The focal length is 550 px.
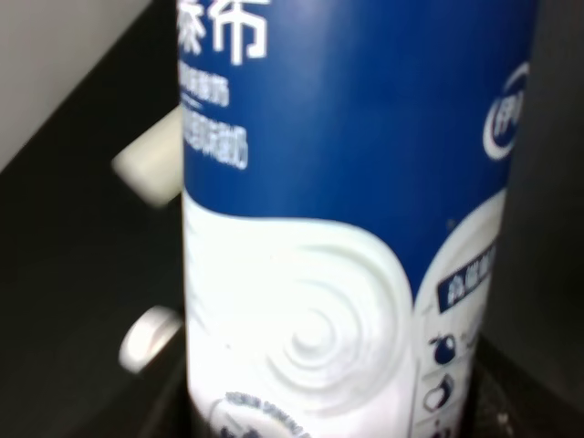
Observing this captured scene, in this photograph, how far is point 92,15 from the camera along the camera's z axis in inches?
19.21

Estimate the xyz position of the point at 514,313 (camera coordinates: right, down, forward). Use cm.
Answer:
(14.8, 6.5, 37.3)

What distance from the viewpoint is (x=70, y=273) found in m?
0.44

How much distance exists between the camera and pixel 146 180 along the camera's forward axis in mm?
400

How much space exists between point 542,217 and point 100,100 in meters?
0.36

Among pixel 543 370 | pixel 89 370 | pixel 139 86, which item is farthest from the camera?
pixel 139 86

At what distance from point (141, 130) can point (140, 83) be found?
0.04 metres

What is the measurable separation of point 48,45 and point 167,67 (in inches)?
4.41

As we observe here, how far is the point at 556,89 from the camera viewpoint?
1.344 feet

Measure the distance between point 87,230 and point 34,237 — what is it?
46 mm

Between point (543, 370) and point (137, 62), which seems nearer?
point (543, 370)

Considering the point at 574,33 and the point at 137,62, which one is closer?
the point at 574,33

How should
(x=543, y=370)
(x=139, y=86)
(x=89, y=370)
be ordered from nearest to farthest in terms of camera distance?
(x=543, y=370) < (x=89, y=370) < (x=139, y=86)

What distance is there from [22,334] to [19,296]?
3.0cm

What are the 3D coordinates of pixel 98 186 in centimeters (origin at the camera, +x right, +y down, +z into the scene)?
(-15.7, -2.4, 45.4)

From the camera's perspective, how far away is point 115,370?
1.342 feet

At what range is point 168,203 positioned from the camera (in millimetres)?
428

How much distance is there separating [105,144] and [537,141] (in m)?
0.34

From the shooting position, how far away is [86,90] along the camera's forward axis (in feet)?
1.58

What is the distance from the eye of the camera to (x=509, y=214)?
1.286 feet

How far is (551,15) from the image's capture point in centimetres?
42.7

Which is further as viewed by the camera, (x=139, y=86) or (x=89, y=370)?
(x=139, y=86)

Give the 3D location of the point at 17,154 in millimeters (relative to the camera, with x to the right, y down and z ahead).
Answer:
(-233, -52, 478)
